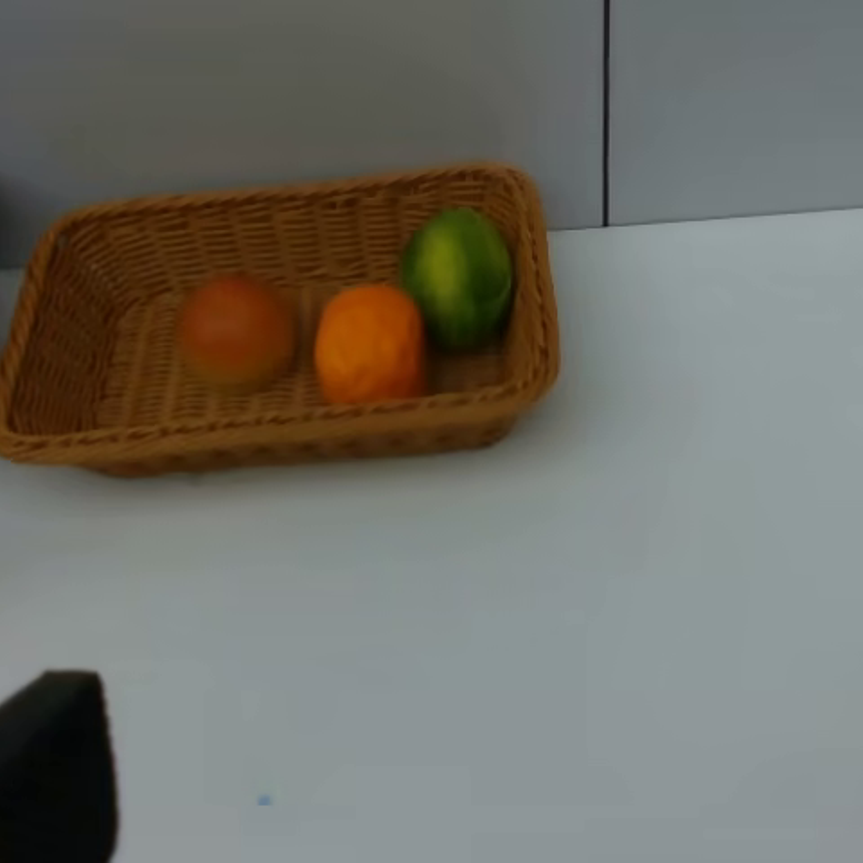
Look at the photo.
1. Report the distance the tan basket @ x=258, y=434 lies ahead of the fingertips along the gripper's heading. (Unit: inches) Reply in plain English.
The along-axis distance from the fingertips to the tan basket @ x=258, y=434 works out to 15.4 inches.
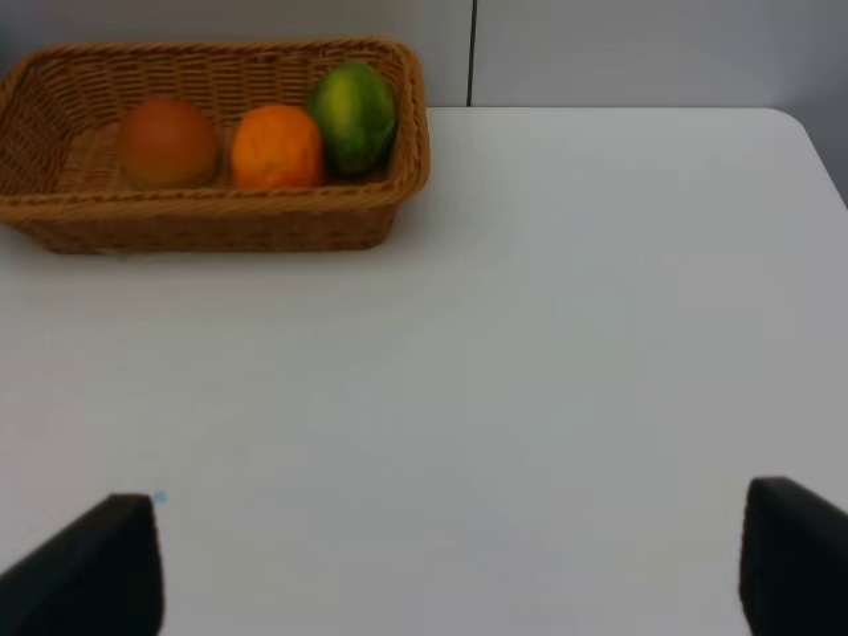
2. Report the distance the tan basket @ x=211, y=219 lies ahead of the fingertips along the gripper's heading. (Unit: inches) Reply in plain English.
The along-axis distance from the fingertips to the tan basket @ x=211, y=219 works out to 15.0 inches.
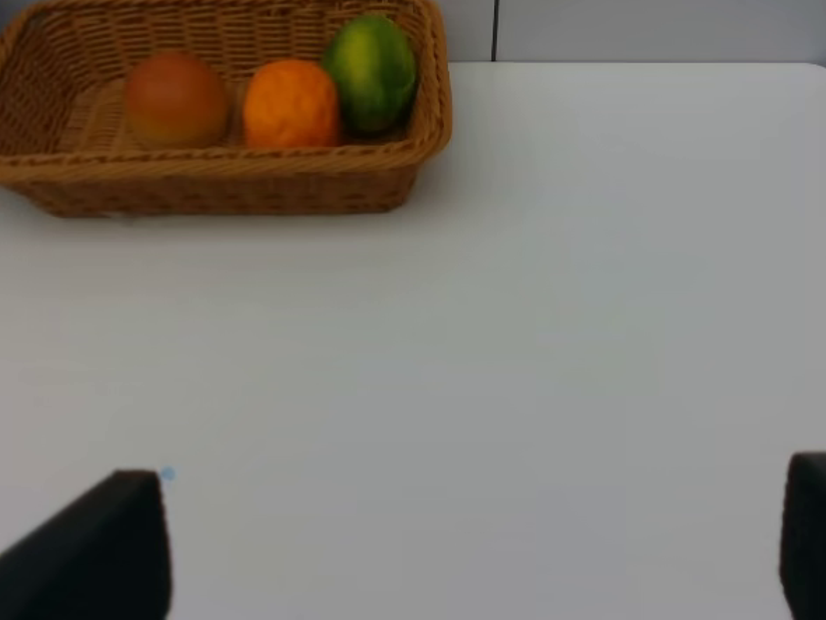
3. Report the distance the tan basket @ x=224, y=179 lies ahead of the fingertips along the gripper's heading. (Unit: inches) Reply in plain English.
The along-axis distance from the fingertips to the tan basket @ x=224, y=179 works out to 15.0 inches.
